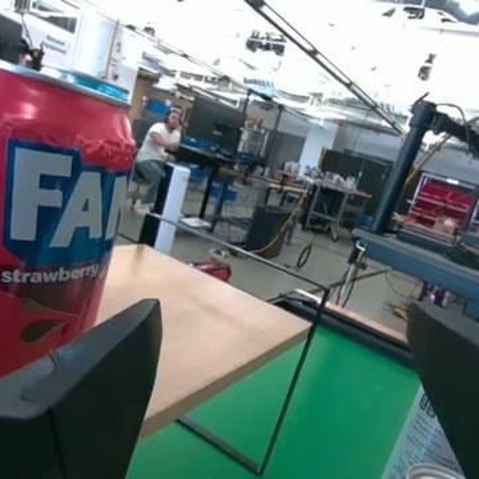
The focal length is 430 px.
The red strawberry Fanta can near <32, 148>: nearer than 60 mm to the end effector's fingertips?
No.
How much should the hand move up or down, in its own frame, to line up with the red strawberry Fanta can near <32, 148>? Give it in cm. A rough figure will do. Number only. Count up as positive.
4
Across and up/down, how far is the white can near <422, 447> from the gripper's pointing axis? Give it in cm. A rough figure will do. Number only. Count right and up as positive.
9, -13
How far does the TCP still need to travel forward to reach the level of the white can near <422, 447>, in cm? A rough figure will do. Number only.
9
